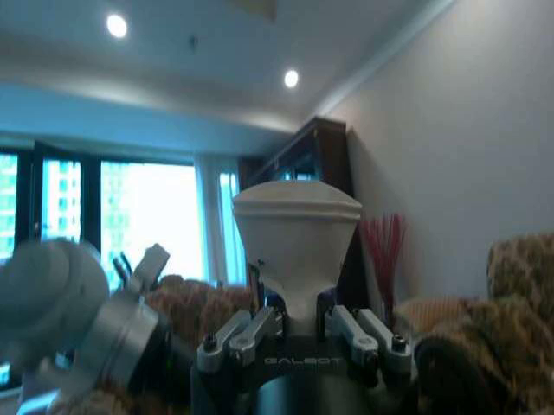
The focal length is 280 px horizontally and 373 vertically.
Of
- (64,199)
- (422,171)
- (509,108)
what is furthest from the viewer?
(64,199)

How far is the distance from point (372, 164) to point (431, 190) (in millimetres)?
624

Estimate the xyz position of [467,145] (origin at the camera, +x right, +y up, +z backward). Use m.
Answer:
(1.340, 0.356, -1.968)

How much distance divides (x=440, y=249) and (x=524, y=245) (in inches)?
25.20

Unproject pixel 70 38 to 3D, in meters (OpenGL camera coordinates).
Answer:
(-1.672, 1.053, -2.244)

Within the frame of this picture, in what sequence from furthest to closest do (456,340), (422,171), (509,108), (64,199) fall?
(64,199) → (422,171) → (509,108) → (456,340)

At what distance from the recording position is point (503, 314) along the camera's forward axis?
1227 mm

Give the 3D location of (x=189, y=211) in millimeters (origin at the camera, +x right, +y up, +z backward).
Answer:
(-1309, 15, -4112)

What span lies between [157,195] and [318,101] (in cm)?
240.1

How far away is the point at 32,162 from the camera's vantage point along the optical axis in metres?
3.357

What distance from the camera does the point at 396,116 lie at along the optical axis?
8.131ft

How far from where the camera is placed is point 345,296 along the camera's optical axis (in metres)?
2.515

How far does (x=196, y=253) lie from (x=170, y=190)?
2.567 feet

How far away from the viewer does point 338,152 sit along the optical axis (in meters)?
2.893

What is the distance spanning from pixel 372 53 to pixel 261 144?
1700 mm

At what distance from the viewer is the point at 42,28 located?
7.014 feet

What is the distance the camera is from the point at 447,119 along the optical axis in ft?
6.868

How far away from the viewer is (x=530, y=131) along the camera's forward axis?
1678 millimetres

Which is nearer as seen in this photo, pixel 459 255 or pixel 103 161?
pixel 459 255

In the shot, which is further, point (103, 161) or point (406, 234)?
point (103, 161)

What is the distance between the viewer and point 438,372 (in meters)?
1.265

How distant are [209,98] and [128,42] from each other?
2.911 ft

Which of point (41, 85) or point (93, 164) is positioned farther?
point (93, 164)
